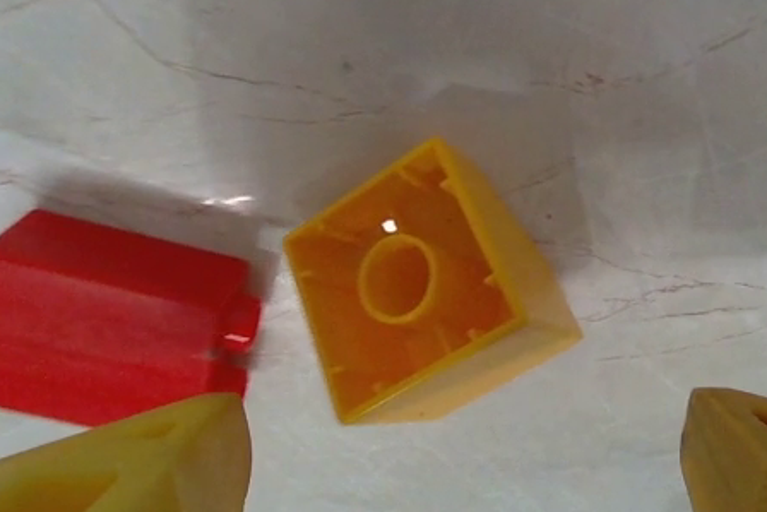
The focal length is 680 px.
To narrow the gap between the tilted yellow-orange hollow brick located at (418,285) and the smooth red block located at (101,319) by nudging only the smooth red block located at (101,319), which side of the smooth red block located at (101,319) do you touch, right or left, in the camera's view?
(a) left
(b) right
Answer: (a)
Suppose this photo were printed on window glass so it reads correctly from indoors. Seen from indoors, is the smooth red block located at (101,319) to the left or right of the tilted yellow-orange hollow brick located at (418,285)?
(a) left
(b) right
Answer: (a)
